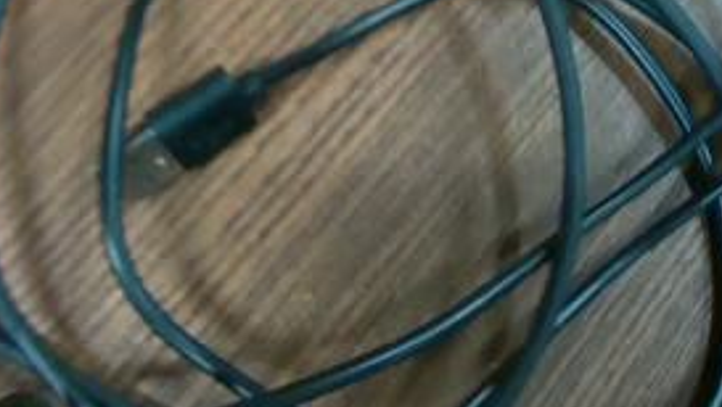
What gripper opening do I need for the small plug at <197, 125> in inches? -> 0.5 in
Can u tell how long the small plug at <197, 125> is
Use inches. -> 1.2 in
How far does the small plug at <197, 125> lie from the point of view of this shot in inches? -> 5.9 in
